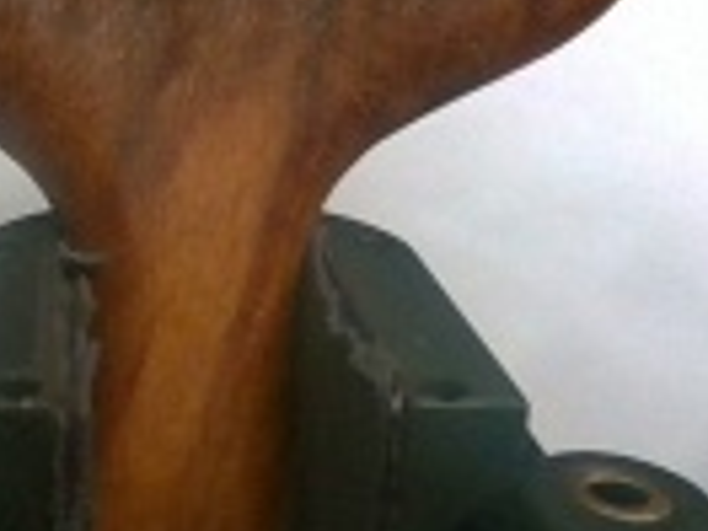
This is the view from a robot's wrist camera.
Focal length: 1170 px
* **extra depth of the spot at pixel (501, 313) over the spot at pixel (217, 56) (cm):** 21.3
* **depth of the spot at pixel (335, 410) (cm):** 8.4
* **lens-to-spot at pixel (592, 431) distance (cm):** 27.5
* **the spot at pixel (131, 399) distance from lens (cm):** 8.7
